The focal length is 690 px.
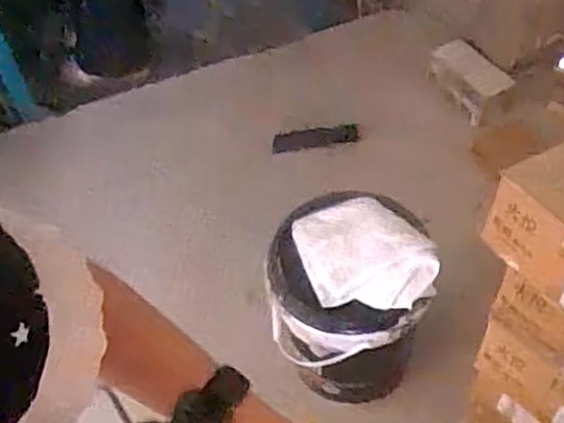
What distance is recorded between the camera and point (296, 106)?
218.5 centimetres

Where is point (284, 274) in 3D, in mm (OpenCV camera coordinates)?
(6, 112, 1245)

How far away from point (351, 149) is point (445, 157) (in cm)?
29.7

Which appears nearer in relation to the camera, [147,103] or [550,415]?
[550,415]

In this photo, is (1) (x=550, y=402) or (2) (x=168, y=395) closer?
(2) (x=168, y=395)

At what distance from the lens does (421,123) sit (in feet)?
6.511

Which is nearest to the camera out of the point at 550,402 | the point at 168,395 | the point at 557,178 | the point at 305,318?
the point at 168,395

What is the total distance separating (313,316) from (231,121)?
3.828 ft

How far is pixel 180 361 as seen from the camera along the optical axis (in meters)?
0.458

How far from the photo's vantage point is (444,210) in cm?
192.9

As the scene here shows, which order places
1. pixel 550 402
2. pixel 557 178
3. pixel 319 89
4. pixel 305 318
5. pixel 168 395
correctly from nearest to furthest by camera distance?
1. pixel 168 395
2. pixel 557 178
3. pixel 550 402
4. pixel 305 318
5. pixel 319 89

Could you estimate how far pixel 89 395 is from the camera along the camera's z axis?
1.200 feet

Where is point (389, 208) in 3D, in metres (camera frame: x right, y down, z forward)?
(0.198, -0.006, 1.270)

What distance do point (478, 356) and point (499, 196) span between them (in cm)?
33.8

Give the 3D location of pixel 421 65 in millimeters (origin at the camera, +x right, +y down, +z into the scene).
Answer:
(411, -432, 2022)

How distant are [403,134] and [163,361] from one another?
164.7cm

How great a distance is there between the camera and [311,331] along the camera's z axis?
3.911 feet

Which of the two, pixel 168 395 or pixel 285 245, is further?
pixel 285 245

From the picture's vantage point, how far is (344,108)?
2125mm

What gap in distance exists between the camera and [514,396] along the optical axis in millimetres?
1135

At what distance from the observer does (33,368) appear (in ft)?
1.092

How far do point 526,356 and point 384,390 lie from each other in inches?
14.34

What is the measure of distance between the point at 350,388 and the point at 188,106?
1193mm
